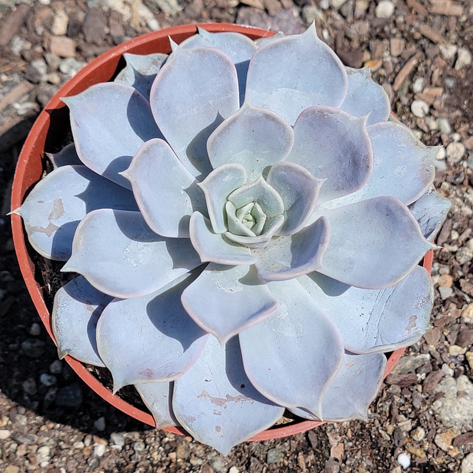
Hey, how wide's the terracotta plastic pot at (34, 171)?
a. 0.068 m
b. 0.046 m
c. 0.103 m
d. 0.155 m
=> d
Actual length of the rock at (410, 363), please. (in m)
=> 0.018 m
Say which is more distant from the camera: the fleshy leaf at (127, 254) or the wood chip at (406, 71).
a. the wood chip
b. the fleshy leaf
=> a
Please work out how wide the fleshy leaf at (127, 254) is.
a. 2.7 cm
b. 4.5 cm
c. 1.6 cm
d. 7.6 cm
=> a
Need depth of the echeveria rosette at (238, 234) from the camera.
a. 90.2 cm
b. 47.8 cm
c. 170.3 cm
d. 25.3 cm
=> d
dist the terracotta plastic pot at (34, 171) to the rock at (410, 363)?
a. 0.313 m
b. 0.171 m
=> b
